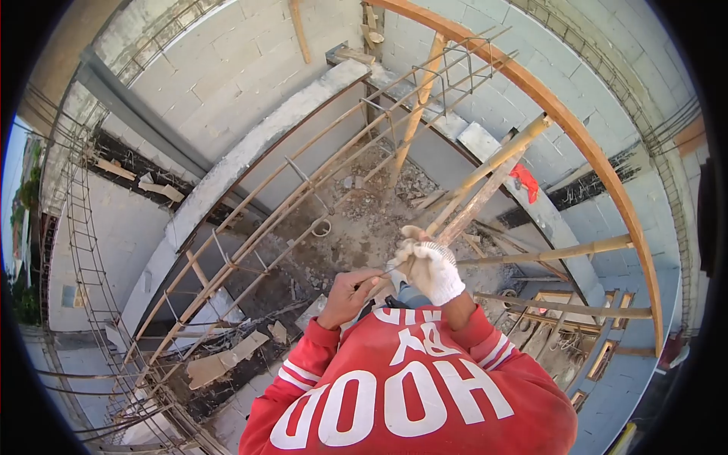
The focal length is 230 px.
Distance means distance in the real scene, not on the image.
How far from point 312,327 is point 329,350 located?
5.8 cm

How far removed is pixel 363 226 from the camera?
3.630 metres

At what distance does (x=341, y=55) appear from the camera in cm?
203.0

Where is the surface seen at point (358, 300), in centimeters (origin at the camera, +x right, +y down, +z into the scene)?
(-0.1, 15.0, 40.7)

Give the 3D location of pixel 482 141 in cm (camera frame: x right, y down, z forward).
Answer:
(103.4, -64.3, 169.5)

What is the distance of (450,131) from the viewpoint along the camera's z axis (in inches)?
68.52

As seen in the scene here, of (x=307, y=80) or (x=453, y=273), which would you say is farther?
(x=307, y=80)

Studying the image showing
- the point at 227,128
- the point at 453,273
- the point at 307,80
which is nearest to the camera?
the point at 453,273

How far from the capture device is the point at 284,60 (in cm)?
164.0

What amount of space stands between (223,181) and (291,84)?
114.2 centimetres

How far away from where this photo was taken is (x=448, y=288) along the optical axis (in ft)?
1.233

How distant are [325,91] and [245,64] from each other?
2.477ft

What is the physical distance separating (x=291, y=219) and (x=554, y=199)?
3.487 m

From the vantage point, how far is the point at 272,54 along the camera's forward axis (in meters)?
1.497

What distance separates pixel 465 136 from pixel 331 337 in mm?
1832

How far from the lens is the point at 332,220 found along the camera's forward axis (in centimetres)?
366.4

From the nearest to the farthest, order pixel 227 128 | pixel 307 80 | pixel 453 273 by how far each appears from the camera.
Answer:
pixel 453 273 < pixel 227 128 < pixel 307 80

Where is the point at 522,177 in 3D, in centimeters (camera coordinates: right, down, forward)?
(136.9, -34.2, 159.0)

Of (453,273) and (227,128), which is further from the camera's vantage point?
(227,128)

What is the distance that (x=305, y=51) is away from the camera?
1.673 metres

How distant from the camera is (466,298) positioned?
395 millimetres

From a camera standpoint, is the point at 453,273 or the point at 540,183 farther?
the point at 540,183

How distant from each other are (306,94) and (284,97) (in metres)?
0.421
